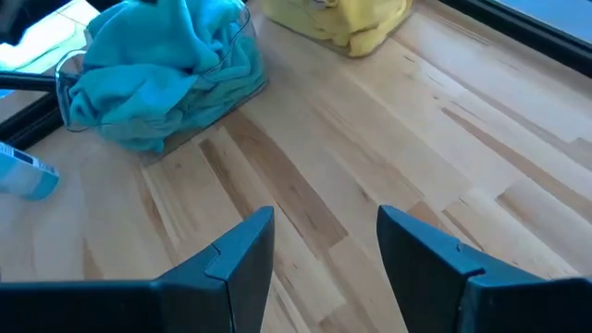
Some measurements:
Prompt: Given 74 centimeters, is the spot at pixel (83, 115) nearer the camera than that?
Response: Yes

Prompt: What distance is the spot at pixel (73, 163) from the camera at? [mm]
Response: 468 millimeters

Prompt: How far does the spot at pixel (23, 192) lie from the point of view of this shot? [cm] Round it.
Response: 42 centimeters

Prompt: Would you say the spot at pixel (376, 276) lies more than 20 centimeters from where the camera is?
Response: Yes

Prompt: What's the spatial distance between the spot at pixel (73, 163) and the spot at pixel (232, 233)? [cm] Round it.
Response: 52 centimeters

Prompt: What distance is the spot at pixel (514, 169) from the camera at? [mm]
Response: 307 millimeters

